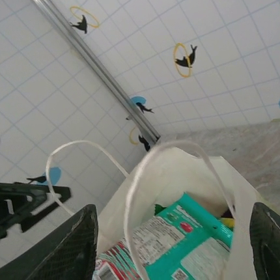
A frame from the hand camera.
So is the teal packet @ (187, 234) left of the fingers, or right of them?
right
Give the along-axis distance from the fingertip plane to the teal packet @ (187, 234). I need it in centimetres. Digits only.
13.9
